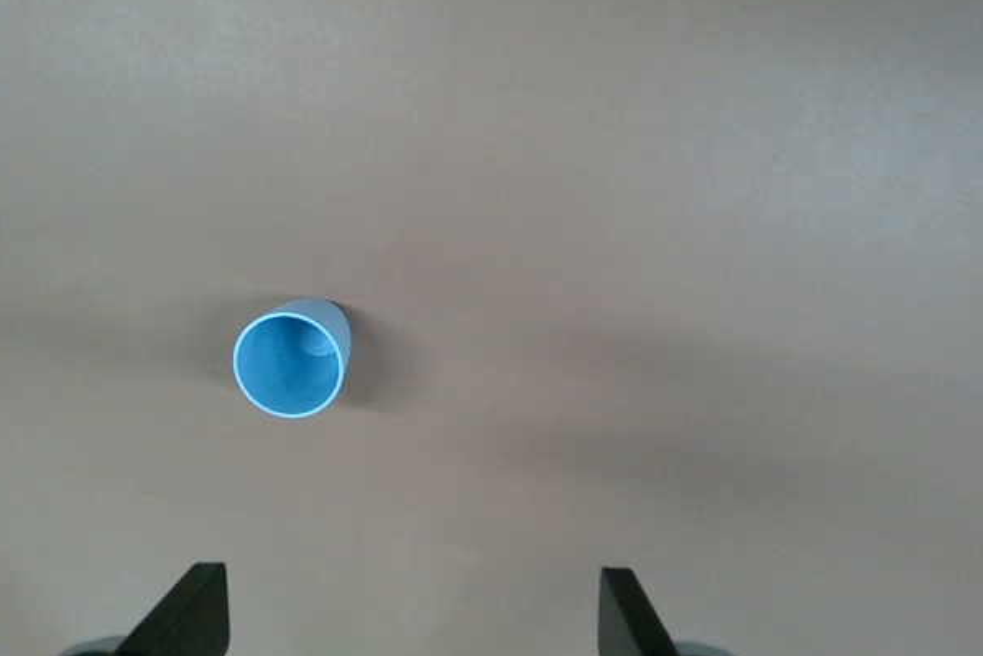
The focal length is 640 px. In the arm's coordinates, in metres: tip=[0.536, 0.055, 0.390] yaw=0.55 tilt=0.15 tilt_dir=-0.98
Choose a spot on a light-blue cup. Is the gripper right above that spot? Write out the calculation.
Light-blue cup: pixel (295, 351)
Where the gripper would land: (440, 298)
Error right in the image: about -0.124 m
Error up in the image: about -0.043 m
Image right, in the arm's axes = (cos(yaw), sin(yaw)) = (cos(0.55), sin(0.55)) = (0.853, 0.523)
Image up, in the arm's axes = (-sin(yaw), cos(yaw)) = (-0.523, 0.853)
Move = error right * image right + error up * image up = -0.124 * (0.853, 0.523) + (-0.043) * (-0.523, 0.853) = (-0.083, -0.102) m
Target = tip + move = (0.536, 0.055) + (-0.083, -0.102) = (0.453, -0.047) m
Distance to move = sqrt((-0.083)^2 + (-0.102)^2) = 0.132 m
Lined up (within 0.02 m)? 0.132 >= 0.02, so no
